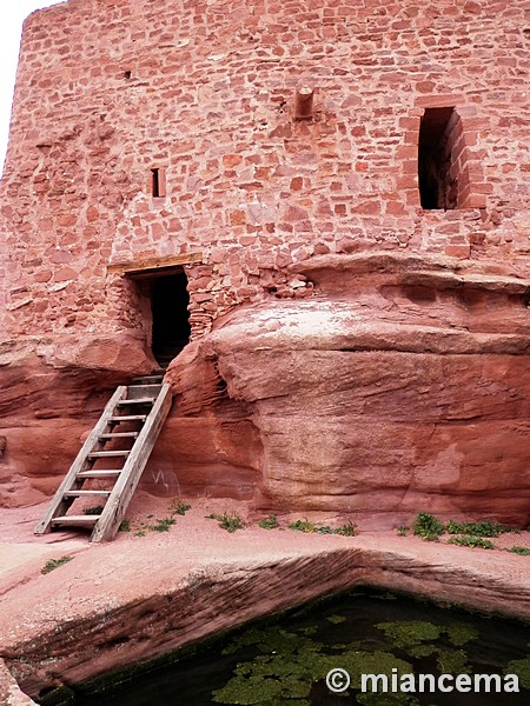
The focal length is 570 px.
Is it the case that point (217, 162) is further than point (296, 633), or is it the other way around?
point (217, 162)

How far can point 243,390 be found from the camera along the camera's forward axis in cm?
695

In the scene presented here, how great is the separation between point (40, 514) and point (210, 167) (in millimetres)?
5326

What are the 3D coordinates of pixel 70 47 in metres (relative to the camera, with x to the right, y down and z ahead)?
(-3.22, -5.05, 9.46)

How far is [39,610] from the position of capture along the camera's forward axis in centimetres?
396

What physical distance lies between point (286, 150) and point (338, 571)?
5.68m

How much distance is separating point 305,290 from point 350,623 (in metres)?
4.17

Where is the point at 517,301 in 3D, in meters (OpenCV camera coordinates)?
(3.21, -0.65, 7.27)

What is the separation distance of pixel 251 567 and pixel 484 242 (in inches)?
211

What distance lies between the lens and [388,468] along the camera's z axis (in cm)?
664

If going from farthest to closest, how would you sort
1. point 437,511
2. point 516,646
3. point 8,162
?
point 8,162 → point 437,511 → point 516,646

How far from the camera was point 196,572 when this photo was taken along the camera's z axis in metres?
4.55

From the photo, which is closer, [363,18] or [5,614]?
[5,614]

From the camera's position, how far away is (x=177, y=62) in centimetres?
883

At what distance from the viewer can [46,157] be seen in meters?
9.30

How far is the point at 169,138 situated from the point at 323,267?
3.25 meters

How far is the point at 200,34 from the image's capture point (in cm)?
881

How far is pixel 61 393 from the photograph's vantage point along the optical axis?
8078mm

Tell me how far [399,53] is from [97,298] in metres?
5.69

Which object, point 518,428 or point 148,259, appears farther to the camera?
point 148,259

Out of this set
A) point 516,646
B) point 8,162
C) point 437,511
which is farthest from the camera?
point 8,162

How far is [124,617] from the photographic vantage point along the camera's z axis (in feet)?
13.6

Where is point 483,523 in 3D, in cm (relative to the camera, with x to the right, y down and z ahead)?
(253, 197, 662)
